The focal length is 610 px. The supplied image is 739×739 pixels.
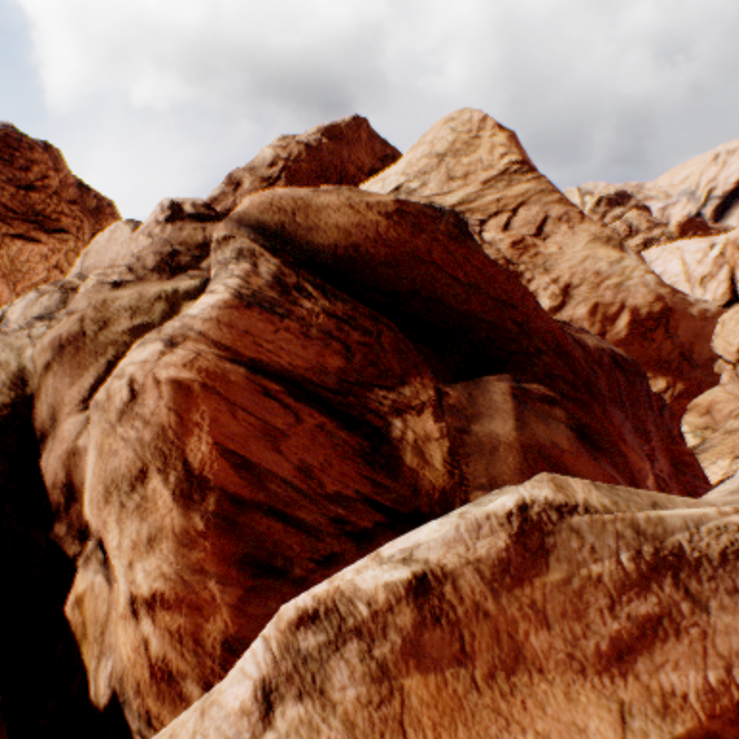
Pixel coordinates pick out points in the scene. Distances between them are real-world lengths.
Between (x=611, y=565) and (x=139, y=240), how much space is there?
13305 mm

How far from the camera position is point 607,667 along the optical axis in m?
3.83

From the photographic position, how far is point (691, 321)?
35459 mm

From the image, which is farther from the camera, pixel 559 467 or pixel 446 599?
pixel 559 467

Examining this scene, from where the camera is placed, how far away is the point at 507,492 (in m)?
4.73

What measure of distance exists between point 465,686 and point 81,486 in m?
7.38

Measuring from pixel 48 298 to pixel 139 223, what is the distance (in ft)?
9.84

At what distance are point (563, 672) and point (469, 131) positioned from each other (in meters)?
46.9

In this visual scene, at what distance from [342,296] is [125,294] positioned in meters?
4.16

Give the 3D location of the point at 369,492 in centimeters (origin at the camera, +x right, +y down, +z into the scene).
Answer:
(-1, 158, 768)

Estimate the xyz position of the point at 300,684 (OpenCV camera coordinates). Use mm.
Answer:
(-457, 2087, 3789)

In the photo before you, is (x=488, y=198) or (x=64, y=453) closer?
(x=64, y=453)

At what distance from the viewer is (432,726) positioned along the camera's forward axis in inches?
144

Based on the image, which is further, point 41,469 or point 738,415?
point 738,415

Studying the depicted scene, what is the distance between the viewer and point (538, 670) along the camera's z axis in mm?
3859

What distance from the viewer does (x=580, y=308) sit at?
3607 cm

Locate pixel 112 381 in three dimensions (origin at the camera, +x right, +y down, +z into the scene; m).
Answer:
(-3.22, 0.16, 7.48)

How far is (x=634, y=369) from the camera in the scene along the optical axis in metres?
14.9

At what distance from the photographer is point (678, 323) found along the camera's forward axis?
116 feet

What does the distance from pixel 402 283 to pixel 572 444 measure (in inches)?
145

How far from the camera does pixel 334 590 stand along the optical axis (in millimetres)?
4191

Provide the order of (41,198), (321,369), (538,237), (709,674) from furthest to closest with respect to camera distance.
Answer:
1. (538,237)
2. (41,198)
3. (321,369)
4. (709,674)

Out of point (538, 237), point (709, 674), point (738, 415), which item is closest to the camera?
point (709, 674)
